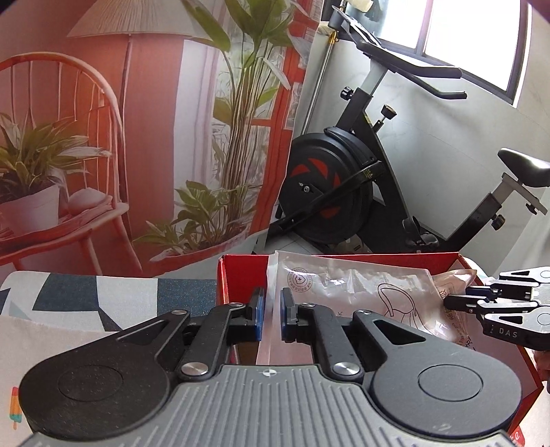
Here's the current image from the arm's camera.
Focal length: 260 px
(1) What distance separates the surface at <327, 101> from the camera?
Solution: Approximately 113.3 centimetres
(2) camera to the surface at <367, 243> distance pls
Solution: Approximately 100.9 centimetres
(3) How much more remote from the camera is the surface at <168, 104> than the surface at <294, 270>?
Solution: Approximately 26.4 centimetres
(4) Which one is more distant from the lens: the surface at <179, 61> or the surface at <231, 62>?
Solution: The surface at <231, 62>
(5) How far back from the lens is the surface at <135, 311>?
Solution: Approximately 27.9 centimetres
